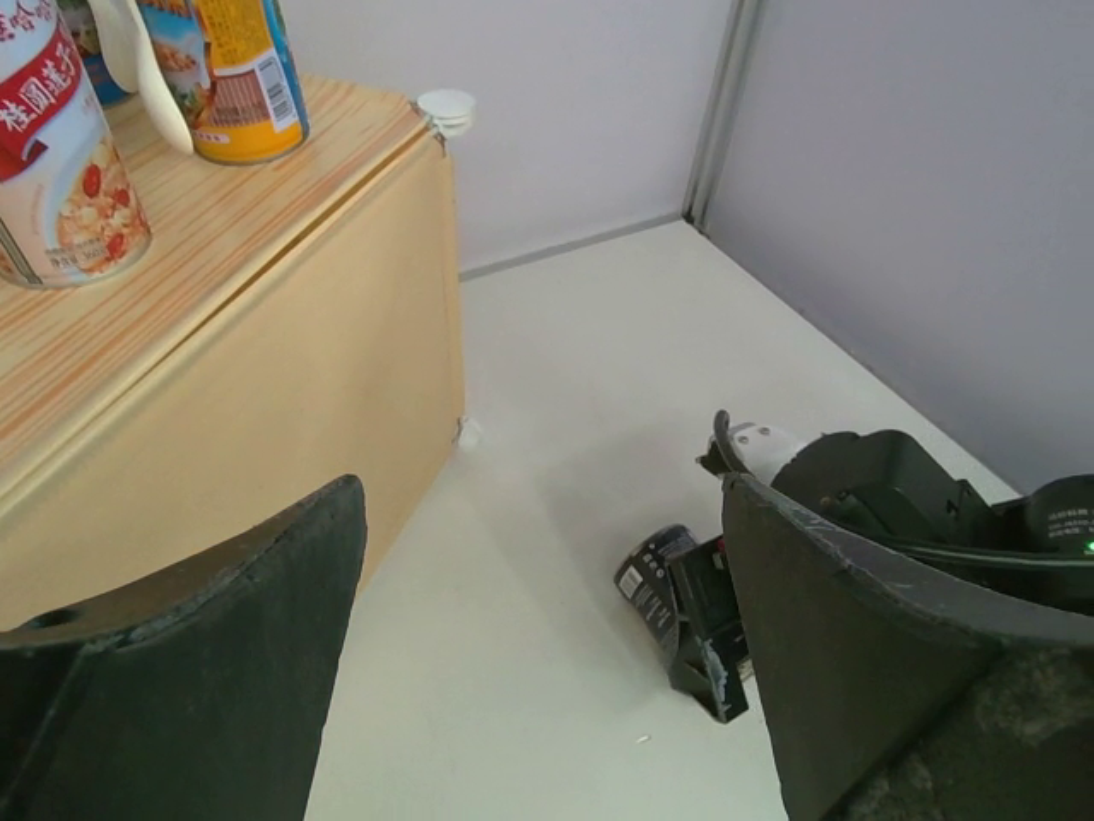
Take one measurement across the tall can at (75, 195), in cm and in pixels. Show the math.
Real size ≈ 9.2 cm
Edges: (75, 48), (75, 284)
Size in pixels = 284 − 48 = 236 px
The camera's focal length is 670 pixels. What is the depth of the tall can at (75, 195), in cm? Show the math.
Depth = focal length × real size / size in pixels = 670 × 9.2 / 236 = 26.1 cm
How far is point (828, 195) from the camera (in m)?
0.775
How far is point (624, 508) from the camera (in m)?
0.595
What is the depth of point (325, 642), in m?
0.123
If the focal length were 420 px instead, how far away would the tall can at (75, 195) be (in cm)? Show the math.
Depth = focal length × real size / size in pixels = 420 × 9.2 / 236 = 16.4 cm
